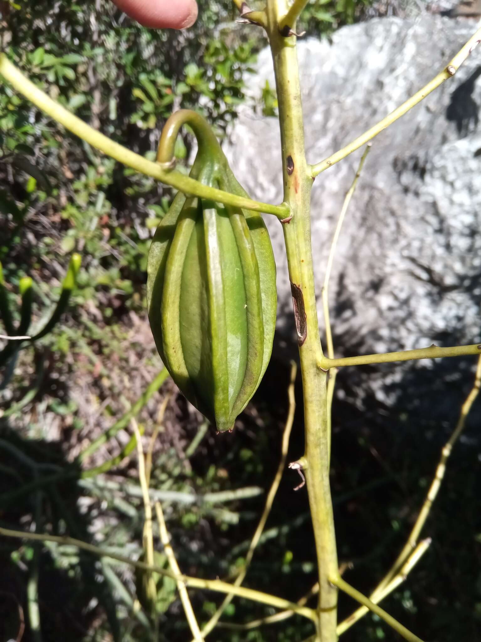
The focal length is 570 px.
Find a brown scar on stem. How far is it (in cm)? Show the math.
Pixel: (299, 313)
Edges: (294, 283), (302, 343)
Apparent size = sqrt((302 - 294)^2 + (343 - 283)^2) = 61 px
Real size: about 1.2 cm
Depth = focal length * real size / apparent size = 570 * 1.2 / 61 = 11.2 cm
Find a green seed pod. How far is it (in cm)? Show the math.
Pixel: (212, 297)
Edges: (199, 148), (220, 429)
Apparent size = sqrt((220 - 199)^2 + (429 - 148)^2) = 282 px
Real size: about 5.7 cm
Depth = focal length * real size / apparent size = 570 * 5.7 / 282 = 11.5 cm
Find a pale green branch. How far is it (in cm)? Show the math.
Pixel: (325, 289)
Edges: (328, 435), (369, 142)
Apparent size = sqrt((369 - 328)^2 + (435 - 142)^2) = 296 px
Real size: about 7.4 cm
Depth = focal length * real size / apparent size = 570 * 7.4 / 296 = 14.2 cm
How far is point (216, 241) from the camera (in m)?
0.108
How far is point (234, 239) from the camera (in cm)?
11.1
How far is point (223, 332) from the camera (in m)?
0.111
